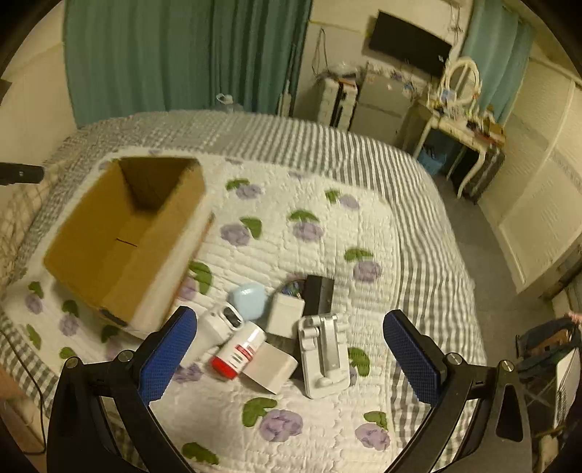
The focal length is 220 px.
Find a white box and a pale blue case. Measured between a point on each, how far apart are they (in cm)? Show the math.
White box: pixel (287, 313), depth ~ 28.2 cm
Pale blue case: pixel (249, 300), depth ~ 29.3 cm
Difference in the image plane ~ 5.4 cm
Depth difference = 29.3 - 28.2 = 1.1 cm
Total distance = sqrt(difference in the image plane**2 + depth difference**2) = sqrt(5.4**2 + 1.1**2) = 5.5 cm
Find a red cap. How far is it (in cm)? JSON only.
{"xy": [225, 367], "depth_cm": 22.2}
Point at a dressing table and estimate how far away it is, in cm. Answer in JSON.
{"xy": [456, 130], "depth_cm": 115.2}
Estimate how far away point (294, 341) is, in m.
0.269
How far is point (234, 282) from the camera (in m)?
0.313
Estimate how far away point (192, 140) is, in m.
0.579
